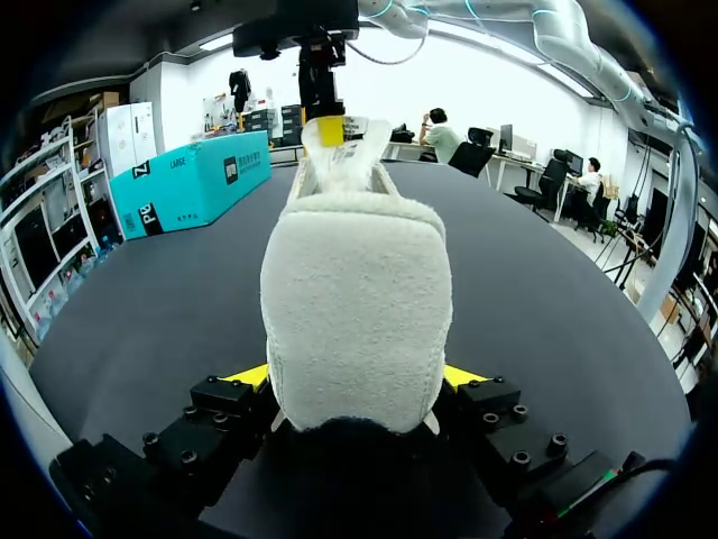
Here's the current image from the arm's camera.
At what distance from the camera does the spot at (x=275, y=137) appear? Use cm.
Depth: 243.7 cm.

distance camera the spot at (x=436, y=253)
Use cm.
Looks like 6.0 cm.

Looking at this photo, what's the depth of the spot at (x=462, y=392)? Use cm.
6.9 cm, roughly.

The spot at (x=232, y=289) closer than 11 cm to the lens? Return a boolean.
False

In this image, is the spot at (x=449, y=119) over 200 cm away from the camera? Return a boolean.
True

